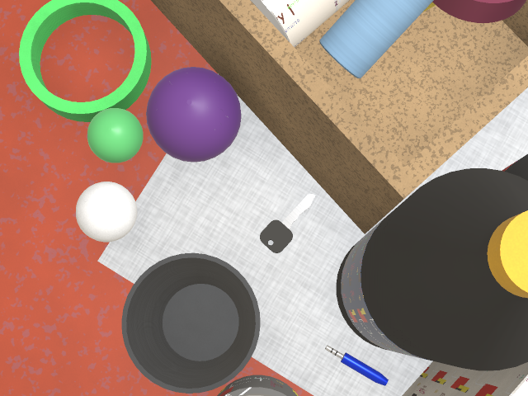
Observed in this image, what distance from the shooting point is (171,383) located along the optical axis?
496 mm

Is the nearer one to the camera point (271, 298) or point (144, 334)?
point (144, 334)

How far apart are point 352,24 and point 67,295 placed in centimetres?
28.7

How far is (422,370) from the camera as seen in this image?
56.7 cm

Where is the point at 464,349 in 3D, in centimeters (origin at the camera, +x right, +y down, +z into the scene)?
(8.2, 6.2, 32.7)

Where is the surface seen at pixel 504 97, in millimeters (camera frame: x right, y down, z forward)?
(127, -53, 422)

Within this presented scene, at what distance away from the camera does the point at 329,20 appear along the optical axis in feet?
1.980

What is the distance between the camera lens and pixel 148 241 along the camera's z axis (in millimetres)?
582

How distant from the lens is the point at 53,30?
23.90 inches

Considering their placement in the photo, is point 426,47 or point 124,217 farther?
point 426,47

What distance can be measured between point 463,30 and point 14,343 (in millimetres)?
404

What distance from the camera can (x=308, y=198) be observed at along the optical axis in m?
0.583

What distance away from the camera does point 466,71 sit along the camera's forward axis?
1.958 feet

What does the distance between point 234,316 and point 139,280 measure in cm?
9.5

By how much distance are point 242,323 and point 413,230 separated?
0.245 metres

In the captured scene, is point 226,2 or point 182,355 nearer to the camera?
point 226,2

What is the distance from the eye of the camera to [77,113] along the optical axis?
57.3 cm

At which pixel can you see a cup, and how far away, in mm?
(190, 322), 568 mm
